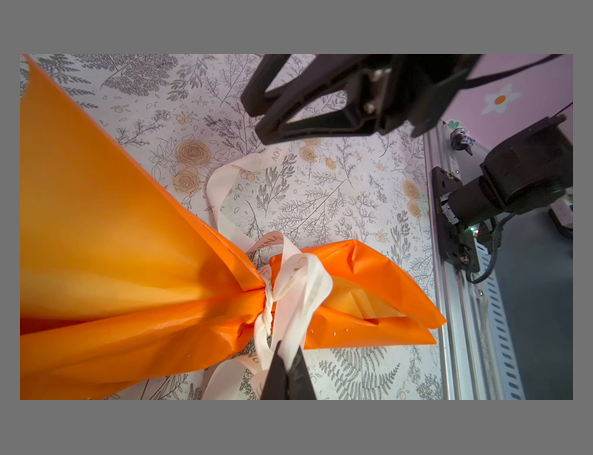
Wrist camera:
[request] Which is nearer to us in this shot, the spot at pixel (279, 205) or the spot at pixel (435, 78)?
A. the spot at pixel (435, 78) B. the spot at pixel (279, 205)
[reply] A.
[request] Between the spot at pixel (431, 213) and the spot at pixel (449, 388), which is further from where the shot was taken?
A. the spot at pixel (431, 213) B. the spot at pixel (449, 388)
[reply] A.
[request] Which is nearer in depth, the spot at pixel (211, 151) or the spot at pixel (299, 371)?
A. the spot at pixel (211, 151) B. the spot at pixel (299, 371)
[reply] B.
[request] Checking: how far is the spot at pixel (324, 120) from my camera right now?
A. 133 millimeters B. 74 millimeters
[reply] A.
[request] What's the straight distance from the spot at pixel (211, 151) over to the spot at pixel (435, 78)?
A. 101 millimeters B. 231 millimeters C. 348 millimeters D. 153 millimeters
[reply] B.
